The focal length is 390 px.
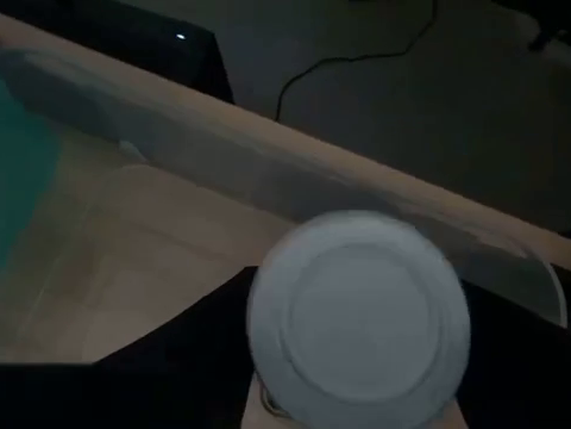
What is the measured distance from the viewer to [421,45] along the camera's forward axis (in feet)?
3.86

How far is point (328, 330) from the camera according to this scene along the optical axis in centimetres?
7.3

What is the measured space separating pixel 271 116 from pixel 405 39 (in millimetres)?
489

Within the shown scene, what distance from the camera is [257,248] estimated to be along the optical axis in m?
0.19

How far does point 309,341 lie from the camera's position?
0.07 m

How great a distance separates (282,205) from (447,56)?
1202 mm

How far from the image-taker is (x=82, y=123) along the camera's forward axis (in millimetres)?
185

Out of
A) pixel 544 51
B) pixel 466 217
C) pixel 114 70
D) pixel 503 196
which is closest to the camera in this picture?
pixel 466 217

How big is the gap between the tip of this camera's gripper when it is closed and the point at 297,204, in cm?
8.8

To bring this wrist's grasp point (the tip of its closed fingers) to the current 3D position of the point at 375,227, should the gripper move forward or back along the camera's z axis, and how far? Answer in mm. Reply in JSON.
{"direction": "back", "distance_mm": 33}

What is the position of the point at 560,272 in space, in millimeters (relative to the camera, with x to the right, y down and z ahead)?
(137, 29, 182)

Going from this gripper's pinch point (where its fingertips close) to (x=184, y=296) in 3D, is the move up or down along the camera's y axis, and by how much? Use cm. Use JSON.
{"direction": "down", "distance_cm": 2.0}

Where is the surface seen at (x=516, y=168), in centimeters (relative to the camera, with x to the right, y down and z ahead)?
(68.7, -13.6, 110.2)

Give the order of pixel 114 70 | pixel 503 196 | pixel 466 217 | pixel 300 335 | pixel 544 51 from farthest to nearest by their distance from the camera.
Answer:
1. pixel 544 51
2. pixel 503 196
3. pixel 114 70
4. pixel 466 217
5. pixel 300 335

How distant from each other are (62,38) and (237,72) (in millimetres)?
981

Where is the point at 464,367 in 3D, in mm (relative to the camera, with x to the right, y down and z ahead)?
(35, 30, 72)

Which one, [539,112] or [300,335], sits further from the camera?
[539,112]

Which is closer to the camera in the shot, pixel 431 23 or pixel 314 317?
pixel 314 317

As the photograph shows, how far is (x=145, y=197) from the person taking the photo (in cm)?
19.9

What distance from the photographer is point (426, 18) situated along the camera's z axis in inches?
47.07

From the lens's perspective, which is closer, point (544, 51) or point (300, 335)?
point (300, 335)

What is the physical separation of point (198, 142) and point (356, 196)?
0.254 feet

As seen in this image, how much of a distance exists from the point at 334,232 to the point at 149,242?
0.463 feet

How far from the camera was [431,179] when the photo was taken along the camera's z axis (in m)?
1.09

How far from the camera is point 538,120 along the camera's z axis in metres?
1.13

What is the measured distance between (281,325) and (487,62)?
4.450ft

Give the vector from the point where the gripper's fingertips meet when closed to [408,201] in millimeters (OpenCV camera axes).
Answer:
(40, -25, 72)
